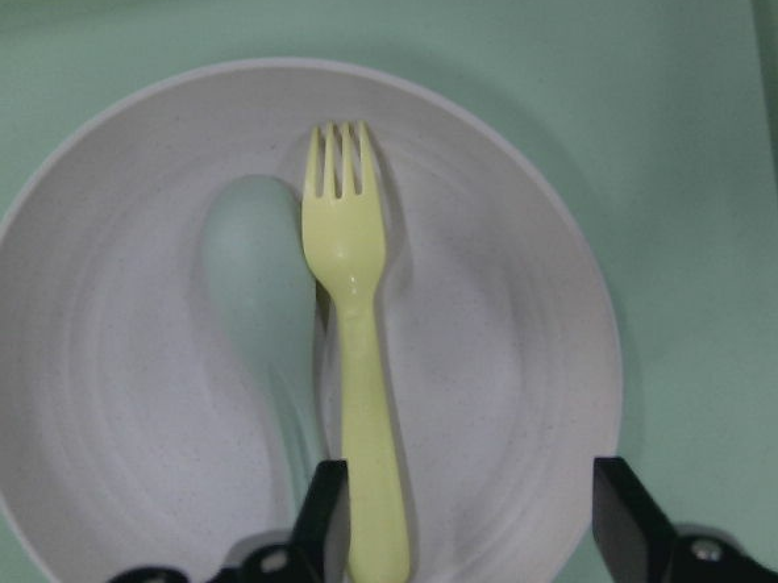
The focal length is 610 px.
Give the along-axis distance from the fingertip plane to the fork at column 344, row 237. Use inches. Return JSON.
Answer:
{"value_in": 1.4}
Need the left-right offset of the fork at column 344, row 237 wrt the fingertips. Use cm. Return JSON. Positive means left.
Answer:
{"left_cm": 3.7}
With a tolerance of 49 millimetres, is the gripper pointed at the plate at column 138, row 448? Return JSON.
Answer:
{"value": false}
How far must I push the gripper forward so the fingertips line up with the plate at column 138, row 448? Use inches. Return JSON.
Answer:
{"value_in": 1.9}
